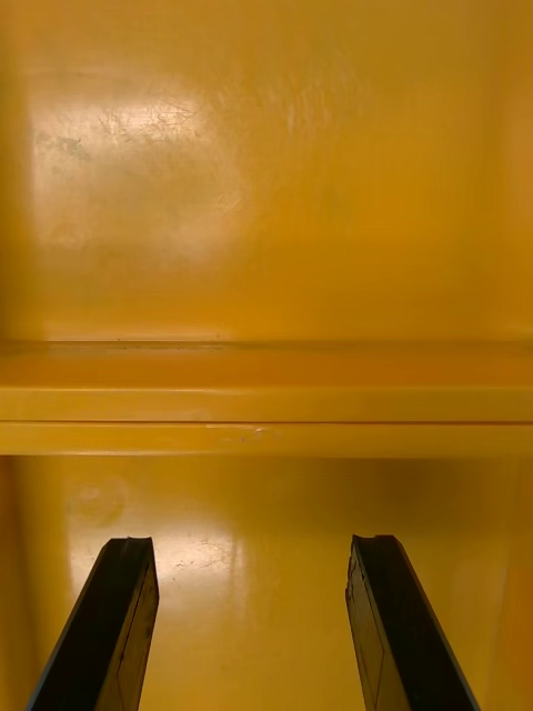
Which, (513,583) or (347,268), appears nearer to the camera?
(347,268)

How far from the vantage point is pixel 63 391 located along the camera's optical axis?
0.179 metres

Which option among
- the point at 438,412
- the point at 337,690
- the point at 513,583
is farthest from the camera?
the point at 337,690

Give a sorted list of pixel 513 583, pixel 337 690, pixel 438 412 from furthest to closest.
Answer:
1. pixel 337 690
2. pixel 513 583
3. pixel 438 412

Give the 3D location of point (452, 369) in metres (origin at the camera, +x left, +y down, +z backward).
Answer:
(-0.090, 0.011, -0.198)

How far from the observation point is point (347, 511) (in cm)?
25.9

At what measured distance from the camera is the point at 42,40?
20.7cm

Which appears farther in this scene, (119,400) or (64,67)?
(64,67)

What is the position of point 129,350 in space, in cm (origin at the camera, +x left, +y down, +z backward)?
(6.7, 0.3, -23.2)

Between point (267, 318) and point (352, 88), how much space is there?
12.0 cm

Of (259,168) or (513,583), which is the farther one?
(513,583)

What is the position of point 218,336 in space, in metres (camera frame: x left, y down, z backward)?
(0.020, -0.005, -0.238)

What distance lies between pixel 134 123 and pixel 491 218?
0.186 meters

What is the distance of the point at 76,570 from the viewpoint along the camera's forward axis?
27.0cm

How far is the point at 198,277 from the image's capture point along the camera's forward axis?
231mm

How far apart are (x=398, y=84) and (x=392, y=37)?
0.83 inches

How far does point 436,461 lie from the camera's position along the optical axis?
251mm

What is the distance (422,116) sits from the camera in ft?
0.695

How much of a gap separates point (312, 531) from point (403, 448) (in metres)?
0.110

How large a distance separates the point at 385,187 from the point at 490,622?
276 mm

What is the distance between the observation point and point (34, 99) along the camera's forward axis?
0.213 m

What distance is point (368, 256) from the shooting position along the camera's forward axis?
22.7cm
